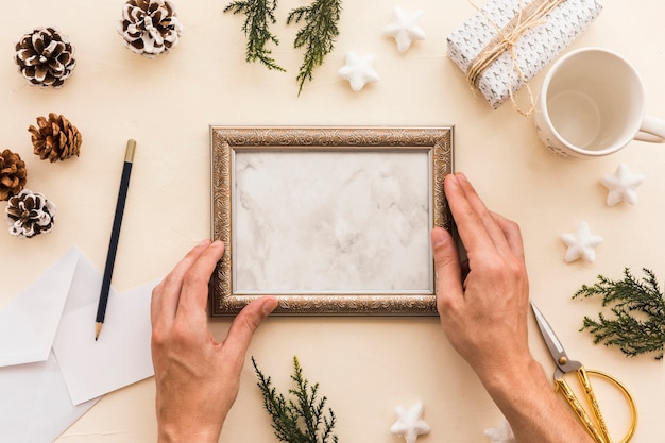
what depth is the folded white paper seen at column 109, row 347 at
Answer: About 68.2cm
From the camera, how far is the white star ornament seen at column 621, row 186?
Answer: About 68.3cm
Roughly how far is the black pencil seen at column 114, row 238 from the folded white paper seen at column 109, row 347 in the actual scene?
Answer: About 9.6cm
